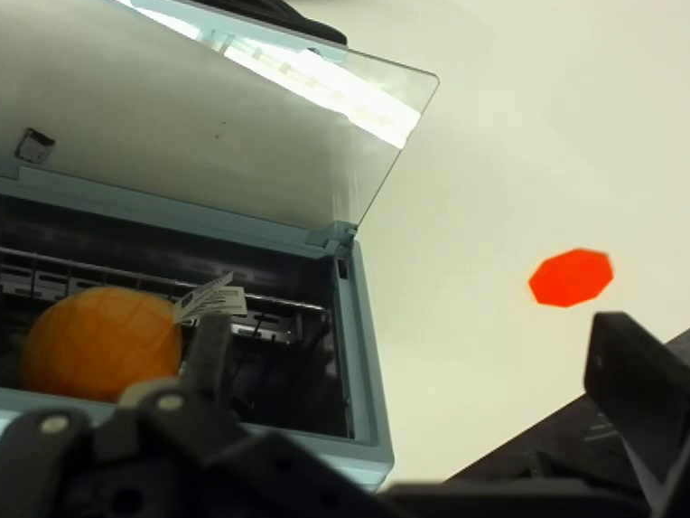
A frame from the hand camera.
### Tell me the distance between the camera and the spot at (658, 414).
Its depth is about 13.6 cm.

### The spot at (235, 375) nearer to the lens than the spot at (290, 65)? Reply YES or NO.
NO

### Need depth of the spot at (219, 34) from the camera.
It's about 33.4 cm away.

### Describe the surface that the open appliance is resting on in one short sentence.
It is resting on a plain, smooth, off-white surface.

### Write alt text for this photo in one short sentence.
A gripper hovers over an open, light blue toaster oven with a round orange object inside.

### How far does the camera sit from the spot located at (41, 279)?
That's 44.3 cm.

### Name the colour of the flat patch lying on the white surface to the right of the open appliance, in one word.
Red

